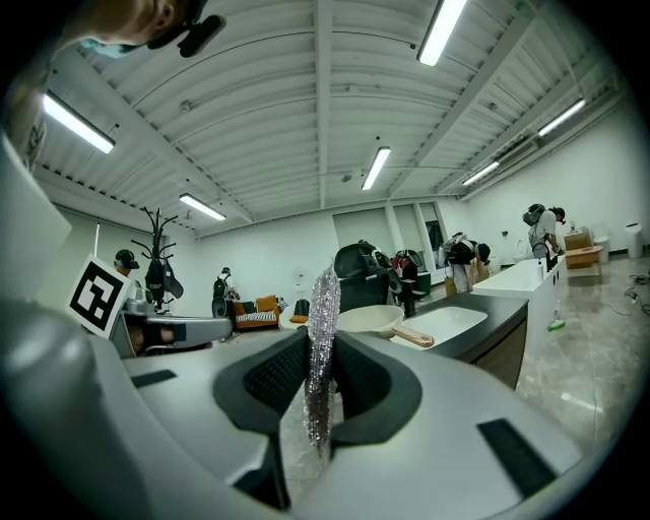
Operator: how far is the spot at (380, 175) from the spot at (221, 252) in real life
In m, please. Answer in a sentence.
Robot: The Euclidean distance from the spot at (221, 252) to the spot at (380, 175) measures 4.43 meters.
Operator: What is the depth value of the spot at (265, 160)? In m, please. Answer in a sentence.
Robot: The spot at (265, 160) has a depth from the camera of 2.08 meters.
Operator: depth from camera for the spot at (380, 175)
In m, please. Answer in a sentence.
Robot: The z-distance from the camera to the spot at (380, 175) is 3.08 meters.
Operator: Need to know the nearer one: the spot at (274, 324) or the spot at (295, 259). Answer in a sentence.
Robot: Between the spot at (274, 324) and the spot at (295, 259), the lens is nearest to the spot at (274, 324).
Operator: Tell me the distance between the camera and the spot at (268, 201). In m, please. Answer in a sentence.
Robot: The z-distance from the camera to the spot at (268, 201) is 3.35 meters.
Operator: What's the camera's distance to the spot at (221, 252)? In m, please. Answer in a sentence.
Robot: Seen from the camera, the spot at (221, 252) lies at a depth of 3.74 meters.
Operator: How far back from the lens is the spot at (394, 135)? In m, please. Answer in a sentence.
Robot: The distance between the camera and the spot at (394, 135) comes out to 1.91 meters.
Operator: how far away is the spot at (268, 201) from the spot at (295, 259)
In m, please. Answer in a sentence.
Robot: A string stretched from the spot at (295, 259) to the spot at (268, 201) would measure 1.53 meters.
